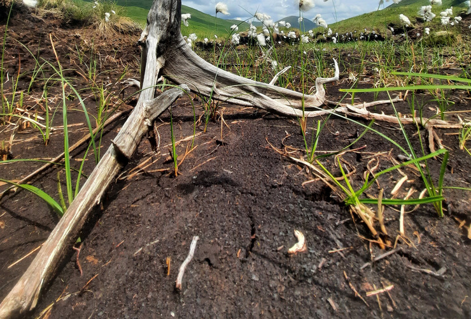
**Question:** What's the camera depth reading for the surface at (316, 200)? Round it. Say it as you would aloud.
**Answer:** twenty-three inches

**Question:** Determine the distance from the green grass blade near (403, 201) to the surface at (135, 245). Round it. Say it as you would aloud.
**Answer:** eighteen inches

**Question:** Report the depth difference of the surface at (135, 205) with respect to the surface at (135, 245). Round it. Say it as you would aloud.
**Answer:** three inches

